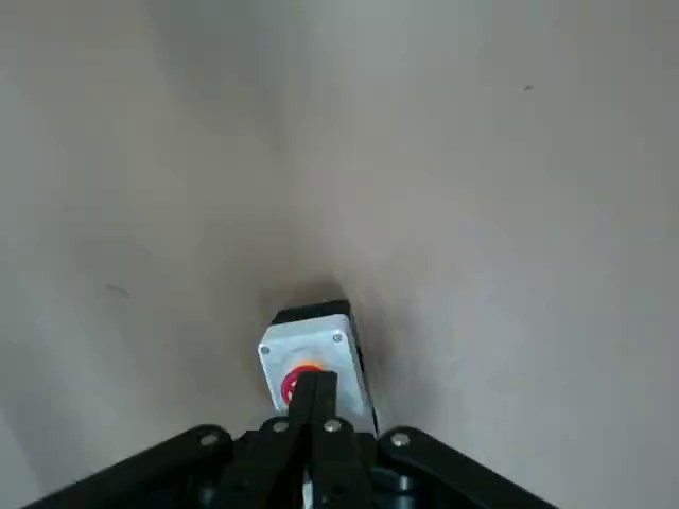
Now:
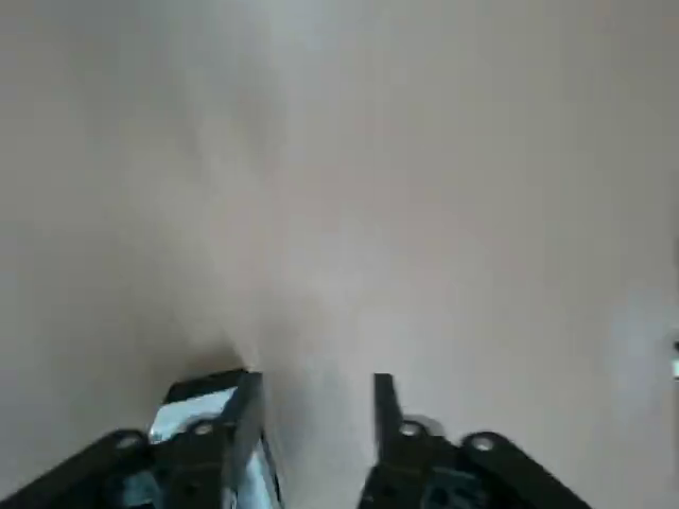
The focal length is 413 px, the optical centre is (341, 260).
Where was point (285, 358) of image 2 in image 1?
[387, 293]
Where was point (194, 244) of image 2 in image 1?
[304, 173]
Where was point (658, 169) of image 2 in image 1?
out of view
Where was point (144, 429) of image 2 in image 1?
[254, 351]
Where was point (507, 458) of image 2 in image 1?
on the gripper
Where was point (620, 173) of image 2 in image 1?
out of view
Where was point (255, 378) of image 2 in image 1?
on the gripper
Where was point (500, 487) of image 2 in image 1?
on the gripper
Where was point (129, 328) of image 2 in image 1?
[243, 253]
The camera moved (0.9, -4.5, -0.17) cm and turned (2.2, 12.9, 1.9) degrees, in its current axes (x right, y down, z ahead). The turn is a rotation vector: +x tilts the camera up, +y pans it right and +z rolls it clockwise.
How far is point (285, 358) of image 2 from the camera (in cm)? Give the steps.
Match in image 1: (387, 293)
Lens distortion: small
Corrected for the turn = (387, 293) rotated by (-2.2, -12.9, -1.9) degrees = (295, 309)
Disparity in y = 309 - 358 = -49 px
Pixels from centre = 309 - 260 = 49 px
Depth = (focal length * move down - pixels from centre * move ahead) / disparity = (413 * (-4.5) - 49 * (-0.17)) / (-49) = (-1858.5 - (-8.33)) / (-49) = -1850.17 / (-49) = 37.8 cm
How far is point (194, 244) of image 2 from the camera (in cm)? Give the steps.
Match in image 1: (304, 173)
Lens distortion: small
Corrected for the turn = (304, 173) rotated by (-2.2, -12.9, -1.9) degrees = (205, 189)
Disparity in y = 189 - 244 = -55 px
Pixels from centre = 189 - 260 = -71 px
Depth = (focal length * move down - pixels from centre * move ahead) / disparity = (413 * (-4.5) - (-71) * (-0.17)) / (-55) = (-1858.5 - 12.07) / (-55) = -1870.57 / (-55) = 34.0 cm
